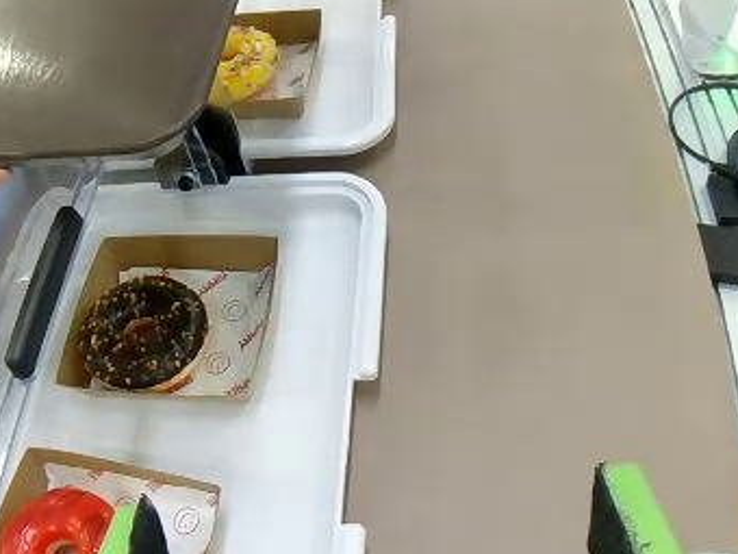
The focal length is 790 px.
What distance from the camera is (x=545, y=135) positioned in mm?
652

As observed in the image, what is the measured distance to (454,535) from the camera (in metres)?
0.462

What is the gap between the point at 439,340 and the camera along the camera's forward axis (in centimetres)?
54.4

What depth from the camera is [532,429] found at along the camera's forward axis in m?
0.498

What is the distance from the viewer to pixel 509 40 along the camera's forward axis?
73.1 centimetres

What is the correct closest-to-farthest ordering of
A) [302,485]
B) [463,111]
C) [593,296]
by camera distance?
[302,485] → [593,296] → [463,111]

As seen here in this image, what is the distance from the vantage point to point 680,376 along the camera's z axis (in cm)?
50.9

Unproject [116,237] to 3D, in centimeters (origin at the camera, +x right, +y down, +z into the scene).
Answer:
(-19.5, -3.0, 58.5)

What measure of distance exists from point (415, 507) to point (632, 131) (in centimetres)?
37.4

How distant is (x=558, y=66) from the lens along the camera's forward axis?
27.72 inches

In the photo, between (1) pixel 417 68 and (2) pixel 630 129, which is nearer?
(2) pixel 630 129

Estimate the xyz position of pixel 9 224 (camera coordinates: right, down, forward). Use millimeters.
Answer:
(-301, -44, 613)

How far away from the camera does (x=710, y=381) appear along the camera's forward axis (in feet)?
1.656

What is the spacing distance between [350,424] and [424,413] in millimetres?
49

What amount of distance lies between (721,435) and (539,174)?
0.255 metres

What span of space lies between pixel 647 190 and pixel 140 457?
43.7 centimetres

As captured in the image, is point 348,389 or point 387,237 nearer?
point 348,389

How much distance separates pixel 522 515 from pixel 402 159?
1.023ft

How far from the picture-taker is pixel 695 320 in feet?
1.753

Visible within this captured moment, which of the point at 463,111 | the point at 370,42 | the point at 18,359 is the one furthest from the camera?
the point at 370,42

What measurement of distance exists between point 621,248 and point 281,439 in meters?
0.289

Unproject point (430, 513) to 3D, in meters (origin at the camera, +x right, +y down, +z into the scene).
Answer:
(0.039, 0.146, 0.471)

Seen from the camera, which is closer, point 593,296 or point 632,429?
point 632,429
